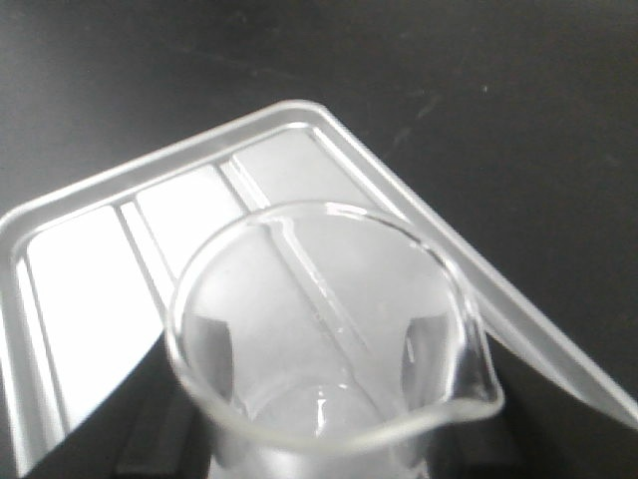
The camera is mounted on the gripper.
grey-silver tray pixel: (81, 289)
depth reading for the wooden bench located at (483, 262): Not in this picture
